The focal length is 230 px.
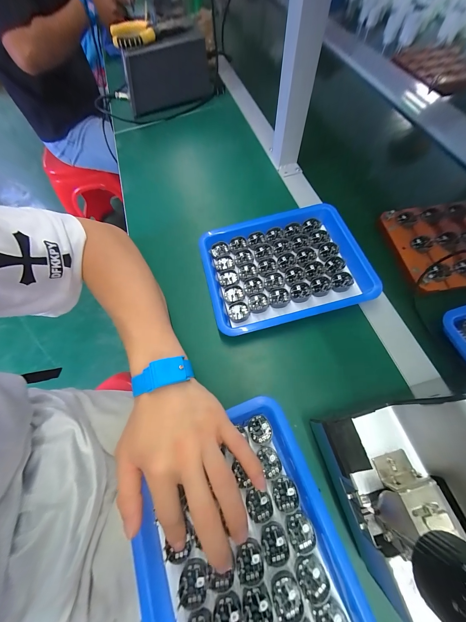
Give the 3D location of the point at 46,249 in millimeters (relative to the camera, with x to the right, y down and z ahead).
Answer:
(-203, -66, 245)

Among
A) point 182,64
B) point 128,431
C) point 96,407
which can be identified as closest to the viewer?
point 128,431

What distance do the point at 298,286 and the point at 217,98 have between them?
21.64 inches

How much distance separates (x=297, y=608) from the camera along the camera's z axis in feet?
0.62

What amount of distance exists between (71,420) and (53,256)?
0.24 m

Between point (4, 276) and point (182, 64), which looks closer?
point (4, 276)

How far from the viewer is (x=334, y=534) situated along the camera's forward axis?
0.667 ft

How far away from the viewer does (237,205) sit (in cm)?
62.4

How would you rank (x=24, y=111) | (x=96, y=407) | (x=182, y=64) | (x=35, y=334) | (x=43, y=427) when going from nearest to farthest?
(x=43, y=427) → (x=96, y=407) → (x=182, y=64) → (x=24, y=111) → (x=35, y=334)

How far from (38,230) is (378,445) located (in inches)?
14.99

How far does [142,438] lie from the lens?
0.646 feet

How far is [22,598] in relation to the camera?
23.8 centimetres

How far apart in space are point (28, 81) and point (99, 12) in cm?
29.0

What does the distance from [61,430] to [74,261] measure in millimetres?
244

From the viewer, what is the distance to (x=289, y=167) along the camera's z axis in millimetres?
428

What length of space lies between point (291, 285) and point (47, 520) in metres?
0.42

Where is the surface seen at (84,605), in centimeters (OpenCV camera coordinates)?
(-16.5, 32.8, 25.2)

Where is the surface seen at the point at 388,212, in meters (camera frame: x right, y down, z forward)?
(0.248, -0.157, 0.360)

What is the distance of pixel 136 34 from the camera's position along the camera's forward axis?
45.3 cm

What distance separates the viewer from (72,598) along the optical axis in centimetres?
24.5

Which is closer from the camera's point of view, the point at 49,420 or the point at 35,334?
the point at 49,420

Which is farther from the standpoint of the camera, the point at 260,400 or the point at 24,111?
the point at 24,111

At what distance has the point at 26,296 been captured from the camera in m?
0.25
